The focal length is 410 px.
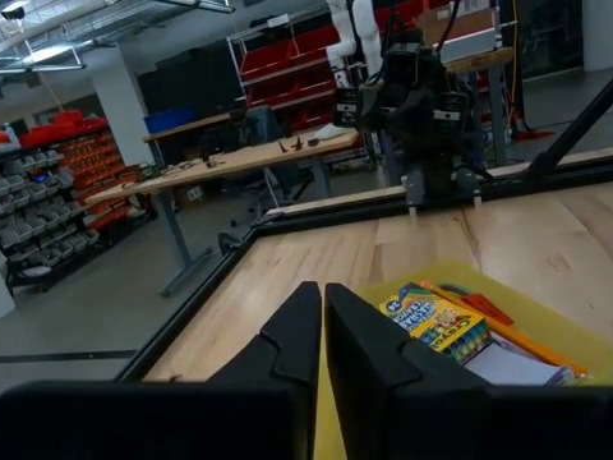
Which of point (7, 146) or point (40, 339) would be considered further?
point (7, 146)

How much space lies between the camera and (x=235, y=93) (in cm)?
511.9

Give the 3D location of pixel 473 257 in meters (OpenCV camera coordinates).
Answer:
(0.225, 0.037, 0.569)

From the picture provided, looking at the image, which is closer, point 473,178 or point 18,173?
point 473,178

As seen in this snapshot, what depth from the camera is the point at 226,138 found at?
4084mm

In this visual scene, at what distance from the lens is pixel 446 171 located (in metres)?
0.730

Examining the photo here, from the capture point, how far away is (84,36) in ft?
18.178

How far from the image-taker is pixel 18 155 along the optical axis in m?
4.204

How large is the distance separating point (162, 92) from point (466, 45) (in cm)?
427.9

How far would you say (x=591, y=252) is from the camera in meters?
0.500

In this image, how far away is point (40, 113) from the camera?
580.3 cm

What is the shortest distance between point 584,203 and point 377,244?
0.310 metres

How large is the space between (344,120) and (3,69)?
671.2 centimetres

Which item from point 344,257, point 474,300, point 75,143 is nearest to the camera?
point 474,300

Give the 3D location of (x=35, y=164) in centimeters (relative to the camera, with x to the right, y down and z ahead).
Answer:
(-290.5, -70.4, 428.2)

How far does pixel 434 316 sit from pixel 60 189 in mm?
5068

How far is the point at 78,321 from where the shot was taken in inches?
119.72
